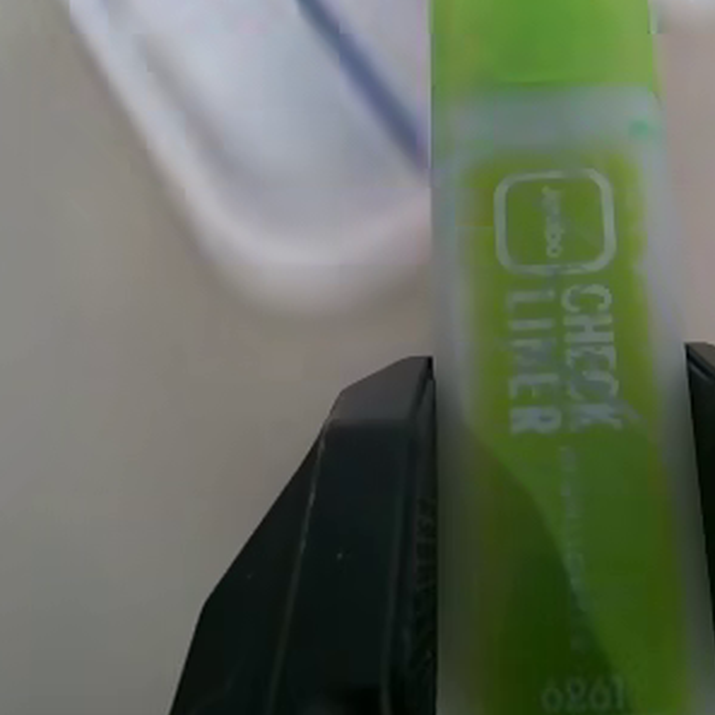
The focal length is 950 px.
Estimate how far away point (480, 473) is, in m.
0.081
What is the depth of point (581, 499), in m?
0.079
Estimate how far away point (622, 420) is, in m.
0.081
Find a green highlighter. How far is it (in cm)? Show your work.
Position in the image: (554, 302)
Endpoints: (444, 366), (682, 364)
Apparent span = √((682 − 444)² + (366 − 364)²) = 238 px
Actual span ≈ 2.1 cm
Distance = focal length × actual span / apparent span = 950 × 2.1 / 238 = 8.4 cm
